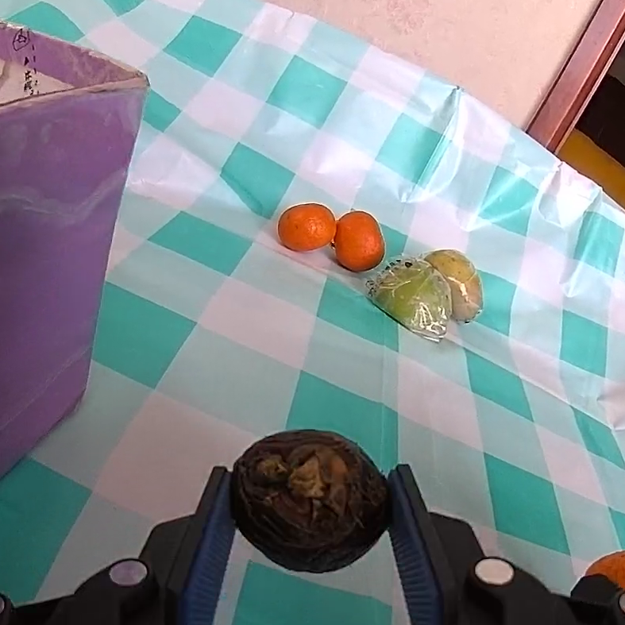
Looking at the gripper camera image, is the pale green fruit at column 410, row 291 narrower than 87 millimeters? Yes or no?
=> yes
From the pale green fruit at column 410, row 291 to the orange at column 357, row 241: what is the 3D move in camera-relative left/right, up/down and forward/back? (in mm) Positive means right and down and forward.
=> -34, -41, 24
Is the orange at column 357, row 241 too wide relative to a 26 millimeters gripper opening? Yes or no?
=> yes
